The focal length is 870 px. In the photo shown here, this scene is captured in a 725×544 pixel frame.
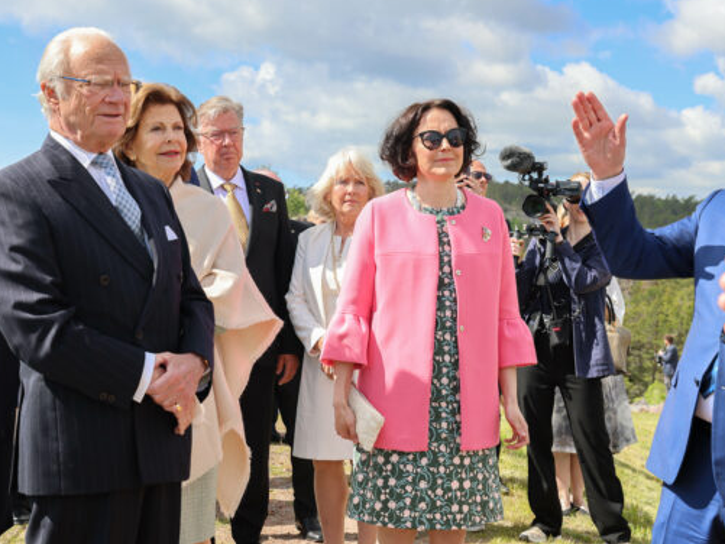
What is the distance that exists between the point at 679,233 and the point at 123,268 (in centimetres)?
193

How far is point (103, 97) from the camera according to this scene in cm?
286

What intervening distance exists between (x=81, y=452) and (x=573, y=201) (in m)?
1.84

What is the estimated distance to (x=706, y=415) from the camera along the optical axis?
2.77 m

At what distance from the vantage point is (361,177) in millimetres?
5077

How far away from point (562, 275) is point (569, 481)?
2489 mm

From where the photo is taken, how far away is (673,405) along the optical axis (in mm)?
2866

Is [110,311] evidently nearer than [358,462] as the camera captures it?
Yes

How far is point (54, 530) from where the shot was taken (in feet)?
8.55

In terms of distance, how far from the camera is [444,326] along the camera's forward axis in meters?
3.68

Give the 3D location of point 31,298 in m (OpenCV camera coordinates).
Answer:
(-0.94, 0.08, 2.55)

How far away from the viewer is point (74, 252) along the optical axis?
2.67m

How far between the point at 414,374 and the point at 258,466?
6.00 feet

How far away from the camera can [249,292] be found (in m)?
3.86

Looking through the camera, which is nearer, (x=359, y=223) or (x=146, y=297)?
(x=146, y=297)

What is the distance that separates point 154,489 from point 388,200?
5.32ft

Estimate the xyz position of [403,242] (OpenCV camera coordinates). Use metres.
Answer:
(0.17, -0.13, 3.72)

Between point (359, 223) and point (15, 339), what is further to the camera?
point (359, 223)

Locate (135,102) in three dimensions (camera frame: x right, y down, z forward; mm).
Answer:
(-977, -733, 3884)

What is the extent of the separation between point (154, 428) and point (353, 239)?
138 cm

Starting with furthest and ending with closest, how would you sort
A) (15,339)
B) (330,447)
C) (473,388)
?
(330,447), (473,388), (15,339)

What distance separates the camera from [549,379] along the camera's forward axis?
20.1ft

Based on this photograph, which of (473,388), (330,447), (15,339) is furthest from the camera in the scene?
(330,447)
